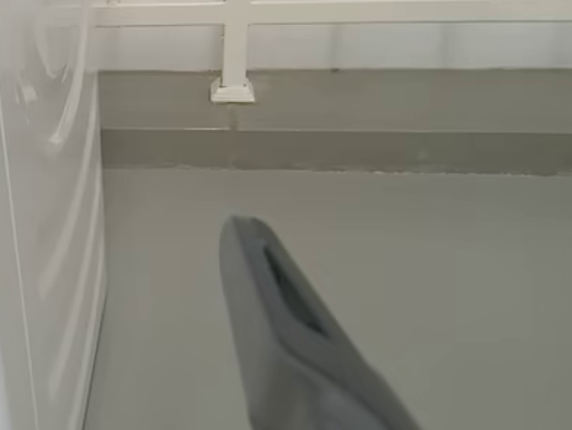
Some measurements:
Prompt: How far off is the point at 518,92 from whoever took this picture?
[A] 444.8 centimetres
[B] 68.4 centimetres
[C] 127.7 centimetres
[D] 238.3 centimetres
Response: [C]

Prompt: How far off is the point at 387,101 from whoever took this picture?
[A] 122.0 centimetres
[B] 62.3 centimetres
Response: [A]

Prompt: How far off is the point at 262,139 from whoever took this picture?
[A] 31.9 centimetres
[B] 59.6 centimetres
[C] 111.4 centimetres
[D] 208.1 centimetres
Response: [C]

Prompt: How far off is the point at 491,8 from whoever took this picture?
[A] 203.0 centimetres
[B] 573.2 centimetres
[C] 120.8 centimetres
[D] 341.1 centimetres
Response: [C]

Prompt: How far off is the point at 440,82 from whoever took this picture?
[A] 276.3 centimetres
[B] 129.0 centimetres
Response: [B]

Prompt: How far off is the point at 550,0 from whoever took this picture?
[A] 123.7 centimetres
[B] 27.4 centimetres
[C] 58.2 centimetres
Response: [A]

